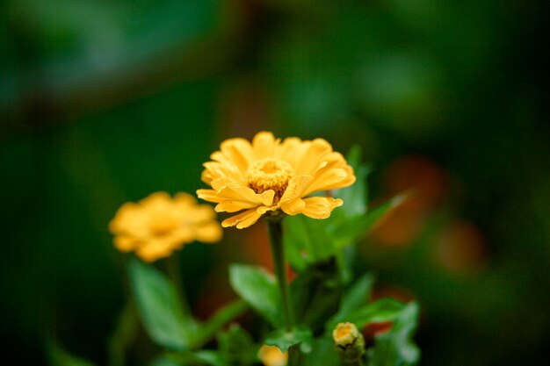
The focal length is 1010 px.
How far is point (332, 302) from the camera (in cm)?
41.1
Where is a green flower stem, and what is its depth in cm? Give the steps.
Location: (280, 268)
Edges: (273, 218), (290, 331)
Apparent size = sqrt((290 - 273)^2 + (331 - 218)^2) = 114 px
True size ≈ 4.6 cm
Distance from the camera = focal length * true size / apparent size = 1010 * 4.6 / 114 = 40.8 cm
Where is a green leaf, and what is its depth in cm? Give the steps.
Location: (160, 307)
Edges: (133, 258), (184, 349)
Apparent size = sqrt((184 - 133)^2 + (349 - 258)^2) = 104 px
True size ≈ 5.0 cm
Distance from the camera = focal length * true size / apparent size = 1010 * 5.0 / 104 = 48.6 cm
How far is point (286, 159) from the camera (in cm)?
42.1
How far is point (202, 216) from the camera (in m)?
0.536
